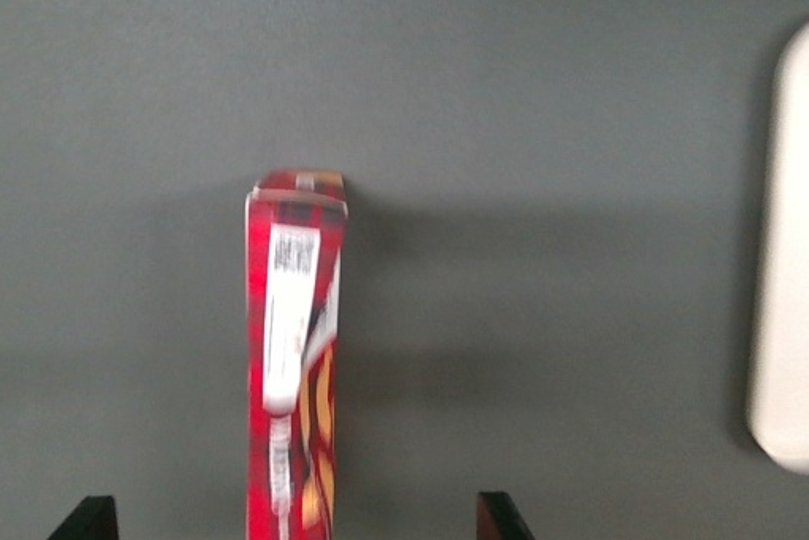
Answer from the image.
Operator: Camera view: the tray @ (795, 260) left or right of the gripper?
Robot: right
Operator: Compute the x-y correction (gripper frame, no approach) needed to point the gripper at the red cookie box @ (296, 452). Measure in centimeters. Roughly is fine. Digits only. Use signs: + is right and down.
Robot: (-1, 3)
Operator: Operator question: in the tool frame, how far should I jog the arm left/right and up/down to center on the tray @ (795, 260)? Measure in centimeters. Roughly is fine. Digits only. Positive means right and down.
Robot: (28, -4)
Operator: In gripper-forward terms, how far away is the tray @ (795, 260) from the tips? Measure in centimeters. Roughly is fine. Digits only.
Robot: 20
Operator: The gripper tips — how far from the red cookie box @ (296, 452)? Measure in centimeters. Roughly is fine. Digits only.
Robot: 11
